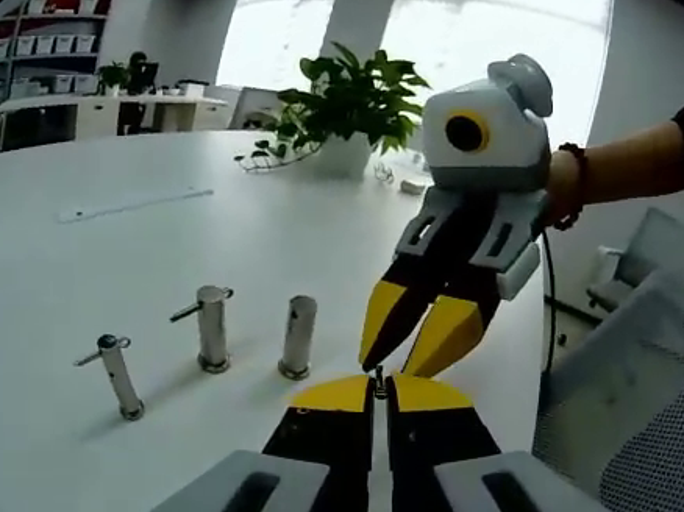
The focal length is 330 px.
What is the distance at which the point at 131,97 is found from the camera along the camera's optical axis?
95.12 inches

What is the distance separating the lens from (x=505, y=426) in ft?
0.719

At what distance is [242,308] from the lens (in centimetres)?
30.2

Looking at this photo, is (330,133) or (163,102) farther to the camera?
(163,102)

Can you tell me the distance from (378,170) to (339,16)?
2.506 metres

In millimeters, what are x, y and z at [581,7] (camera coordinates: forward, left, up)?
(1393, -1706, 1796)

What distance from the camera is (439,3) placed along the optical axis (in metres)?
2.007

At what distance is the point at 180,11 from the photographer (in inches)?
155.55

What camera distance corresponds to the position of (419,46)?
2.215 m

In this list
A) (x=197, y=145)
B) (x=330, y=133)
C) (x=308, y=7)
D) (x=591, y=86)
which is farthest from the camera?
(x=308, y=7)

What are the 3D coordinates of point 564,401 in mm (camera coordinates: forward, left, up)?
(240, -206, -145)

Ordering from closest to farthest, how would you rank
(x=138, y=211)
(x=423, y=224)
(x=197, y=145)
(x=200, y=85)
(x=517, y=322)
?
(x=423, y=224) → (x=517, y=322) → (x=138, y=211) → (x=197, y=145) → (x=200, y=85)

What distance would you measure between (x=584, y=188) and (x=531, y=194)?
0.098 meters

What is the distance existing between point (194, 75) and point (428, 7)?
358.3 cm

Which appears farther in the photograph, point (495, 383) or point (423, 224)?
point (495, 383)

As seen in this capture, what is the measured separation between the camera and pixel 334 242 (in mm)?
480

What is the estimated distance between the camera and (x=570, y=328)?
1822mm

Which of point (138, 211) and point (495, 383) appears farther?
point (138, 211)

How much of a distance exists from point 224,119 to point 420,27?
2218mm

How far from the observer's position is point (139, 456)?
0.144 metres

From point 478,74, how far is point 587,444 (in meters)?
2.518

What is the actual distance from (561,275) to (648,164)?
2.228 meters

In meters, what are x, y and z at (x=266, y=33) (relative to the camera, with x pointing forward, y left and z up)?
(3.191, 0.964, 2.585)
